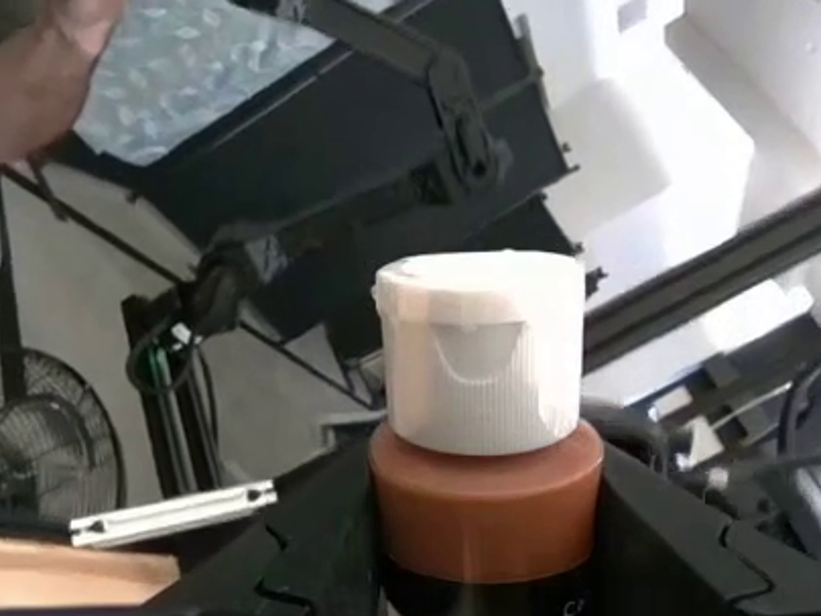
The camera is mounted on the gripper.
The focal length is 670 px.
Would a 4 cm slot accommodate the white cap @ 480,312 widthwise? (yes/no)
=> Yes.
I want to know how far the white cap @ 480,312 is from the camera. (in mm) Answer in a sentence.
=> Measured from the camera, the white cap @ 480,312 is 81 mm away.
